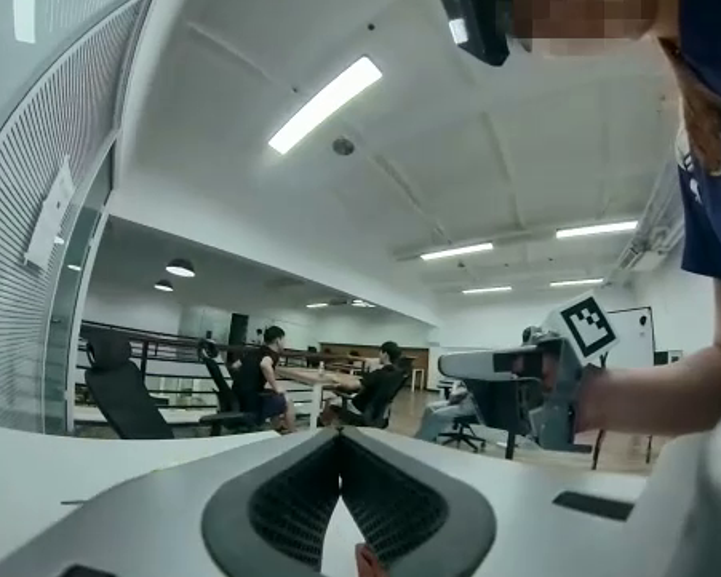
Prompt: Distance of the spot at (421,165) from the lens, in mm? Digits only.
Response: 3458

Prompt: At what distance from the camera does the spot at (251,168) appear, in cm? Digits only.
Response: 310.9

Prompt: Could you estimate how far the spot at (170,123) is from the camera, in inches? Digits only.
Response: 86.5

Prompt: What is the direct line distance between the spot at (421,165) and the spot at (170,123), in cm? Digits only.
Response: 346.5

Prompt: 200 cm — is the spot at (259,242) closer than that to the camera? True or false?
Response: false

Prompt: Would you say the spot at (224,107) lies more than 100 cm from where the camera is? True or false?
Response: true

